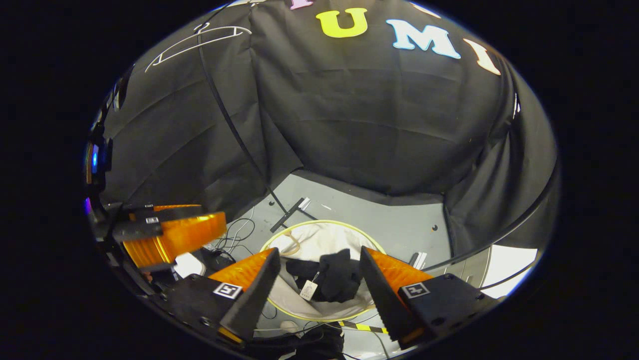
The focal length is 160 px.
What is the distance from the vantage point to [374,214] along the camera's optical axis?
3.033ft

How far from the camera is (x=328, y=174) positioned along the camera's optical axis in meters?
1.174

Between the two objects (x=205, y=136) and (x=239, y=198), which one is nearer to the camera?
(x=205, y=136)

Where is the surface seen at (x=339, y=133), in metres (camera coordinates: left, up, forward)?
(-0.115, 0.340, 0.911)

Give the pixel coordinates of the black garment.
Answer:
(335, 276)

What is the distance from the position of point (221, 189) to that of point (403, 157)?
1.125 m

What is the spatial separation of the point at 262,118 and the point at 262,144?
0.696 feet

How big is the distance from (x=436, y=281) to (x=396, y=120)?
84.5 cm

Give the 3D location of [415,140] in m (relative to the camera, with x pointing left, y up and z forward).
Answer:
(-0.512, 0.266, 0.726)

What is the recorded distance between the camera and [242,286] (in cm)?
7.8

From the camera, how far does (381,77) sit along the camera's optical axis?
57.9 cm

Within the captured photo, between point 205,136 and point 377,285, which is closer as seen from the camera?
point 377,285

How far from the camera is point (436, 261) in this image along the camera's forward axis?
63.0cm

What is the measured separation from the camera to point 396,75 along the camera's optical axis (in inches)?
21.20

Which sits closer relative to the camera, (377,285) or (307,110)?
(377,285)

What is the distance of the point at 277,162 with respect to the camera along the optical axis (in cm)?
117.7

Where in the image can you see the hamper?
[319, 235]

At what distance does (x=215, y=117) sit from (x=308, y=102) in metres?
0.551

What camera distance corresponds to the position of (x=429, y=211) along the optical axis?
88.9 cm
